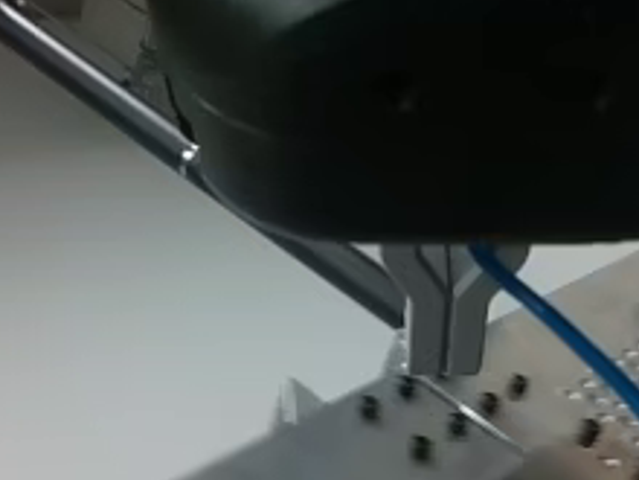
Report the depth value at pixel (225, 242). I need it in m. Digits only.

1.99

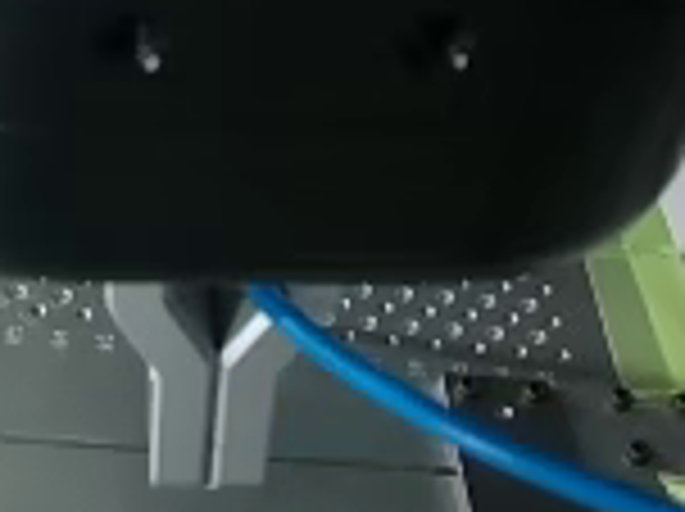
Report the depth value at pixel (83, 301). I need it in m. Digits only.

0.60

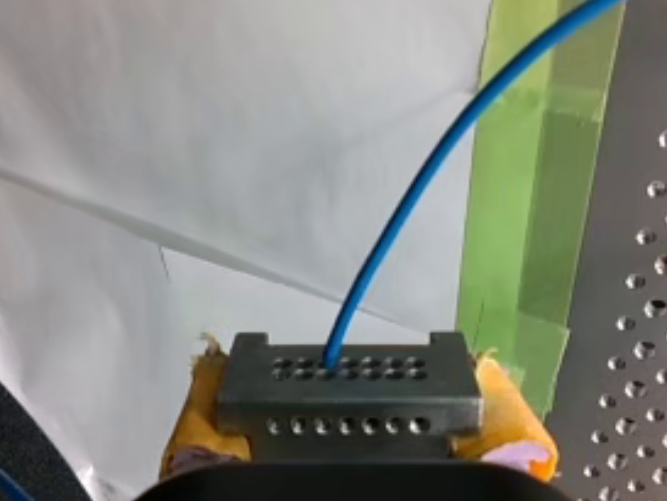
Report the depth value at pixel (69, 431). I need it in m. Digits only.

0.58

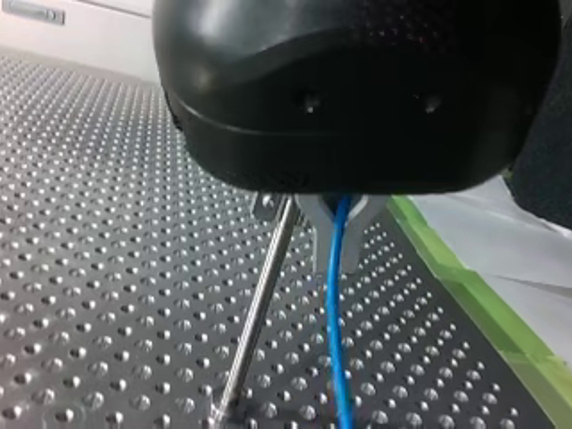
Report the depth value at the thin upright post seen at (260, 310). I need it in m. Digits only.

0.23

